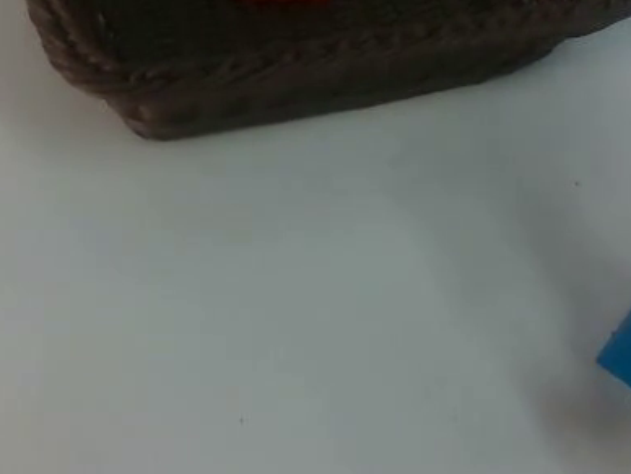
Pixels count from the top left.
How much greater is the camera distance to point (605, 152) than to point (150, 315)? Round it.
0.09 m
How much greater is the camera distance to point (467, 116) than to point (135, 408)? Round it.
0.11 m
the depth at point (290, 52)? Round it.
0.43 m
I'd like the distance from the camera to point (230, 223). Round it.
0.46 m
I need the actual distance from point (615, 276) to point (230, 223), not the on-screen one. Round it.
0.19 m
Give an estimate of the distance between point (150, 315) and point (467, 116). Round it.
0.20 m
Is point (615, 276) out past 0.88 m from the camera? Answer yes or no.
no
